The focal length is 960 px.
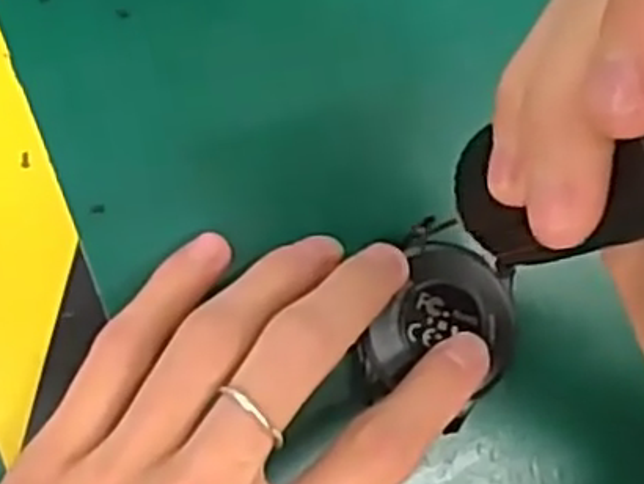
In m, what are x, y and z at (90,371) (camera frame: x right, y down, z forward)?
(-0.056, 0.031, 0.227)

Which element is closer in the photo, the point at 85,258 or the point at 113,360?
the point at 113,360

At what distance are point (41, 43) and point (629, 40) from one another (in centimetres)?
16.3

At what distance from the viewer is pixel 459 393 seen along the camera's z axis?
0.249 meters

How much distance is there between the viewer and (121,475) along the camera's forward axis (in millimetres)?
209

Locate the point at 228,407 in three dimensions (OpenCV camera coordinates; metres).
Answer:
(-0.021, 0.037, 0.211)

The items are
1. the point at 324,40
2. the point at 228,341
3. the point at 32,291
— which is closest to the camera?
the point at 228,341

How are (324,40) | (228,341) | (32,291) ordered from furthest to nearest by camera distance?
(324,40) → (32,291) → (228,341)

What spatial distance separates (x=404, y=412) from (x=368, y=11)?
0.390 ft

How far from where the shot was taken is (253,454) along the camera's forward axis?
0.210m

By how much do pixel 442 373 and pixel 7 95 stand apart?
0.135 metres

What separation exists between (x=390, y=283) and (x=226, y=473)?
7.0 centimetres

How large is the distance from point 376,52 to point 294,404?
120mm

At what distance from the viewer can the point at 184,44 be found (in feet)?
0.879

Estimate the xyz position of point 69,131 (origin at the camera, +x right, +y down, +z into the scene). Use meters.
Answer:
(-0.068, -0.030, 0.255)

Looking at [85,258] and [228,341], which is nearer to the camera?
[228,341]

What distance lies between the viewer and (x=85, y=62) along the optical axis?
0.259m

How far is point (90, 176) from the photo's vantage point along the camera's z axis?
0.255m

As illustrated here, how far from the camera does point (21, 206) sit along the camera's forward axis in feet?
0.807

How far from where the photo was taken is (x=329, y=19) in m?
0.284

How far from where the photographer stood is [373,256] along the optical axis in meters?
0.253

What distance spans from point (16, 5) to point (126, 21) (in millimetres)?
29
